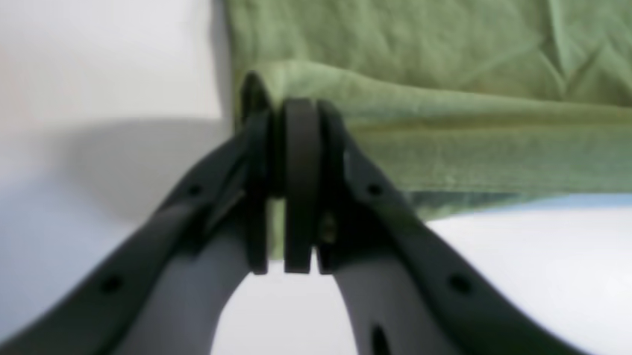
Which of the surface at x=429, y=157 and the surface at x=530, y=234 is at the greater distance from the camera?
The surface at x=530, y=234.
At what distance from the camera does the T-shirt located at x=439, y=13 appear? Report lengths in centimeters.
20.6 cm.
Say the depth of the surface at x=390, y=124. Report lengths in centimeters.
17.2 cm.
